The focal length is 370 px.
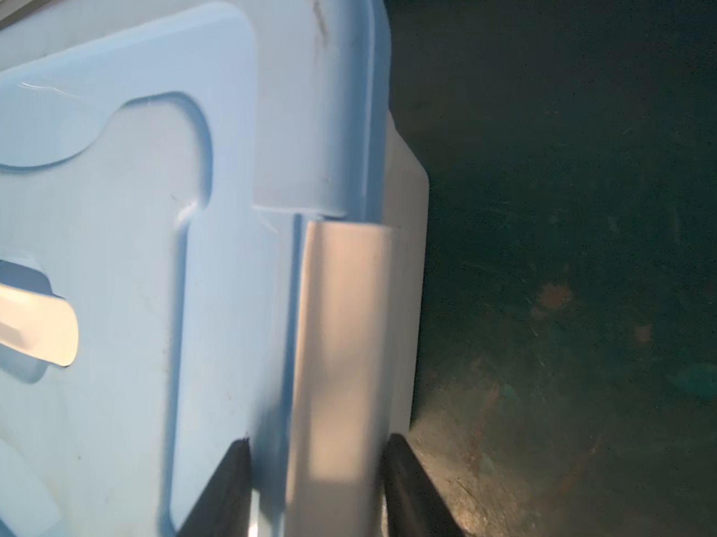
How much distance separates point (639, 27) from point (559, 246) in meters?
0.113

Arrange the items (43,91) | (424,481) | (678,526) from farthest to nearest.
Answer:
(678,526), (43,91), (424,481)

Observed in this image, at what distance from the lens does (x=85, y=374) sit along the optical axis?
124 mm

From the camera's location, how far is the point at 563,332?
0.744 ft

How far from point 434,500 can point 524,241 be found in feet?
0.606

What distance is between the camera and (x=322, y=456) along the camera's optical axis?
0.274ft

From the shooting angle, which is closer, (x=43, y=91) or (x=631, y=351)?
(x=43, y=91)

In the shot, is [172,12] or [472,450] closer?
[172,12]

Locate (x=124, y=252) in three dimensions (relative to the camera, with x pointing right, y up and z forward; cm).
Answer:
(-7.7, 0.5, 11.1)

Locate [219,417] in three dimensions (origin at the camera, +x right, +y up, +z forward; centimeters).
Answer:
(-3.8, -3.8, 9.9)

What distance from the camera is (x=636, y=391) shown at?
21.6cm

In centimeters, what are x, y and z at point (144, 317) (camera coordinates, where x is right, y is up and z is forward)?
(-6.8, -1.4, 10.9)

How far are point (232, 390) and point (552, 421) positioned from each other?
0.202 metres

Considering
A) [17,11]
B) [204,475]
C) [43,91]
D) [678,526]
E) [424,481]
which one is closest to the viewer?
[424,481]

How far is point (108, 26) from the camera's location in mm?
107

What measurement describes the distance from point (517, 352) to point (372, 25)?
0.206 meters

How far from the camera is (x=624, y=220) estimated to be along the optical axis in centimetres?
21.4

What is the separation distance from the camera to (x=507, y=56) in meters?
0.230

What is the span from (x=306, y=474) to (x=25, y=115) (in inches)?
6.94

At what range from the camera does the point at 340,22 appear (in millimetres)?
75

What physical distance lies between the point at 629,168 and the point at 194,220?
221 mm

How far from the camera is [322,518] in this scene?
0.085m

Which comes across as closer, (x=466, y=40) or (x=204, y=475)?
(x=204, y=475)
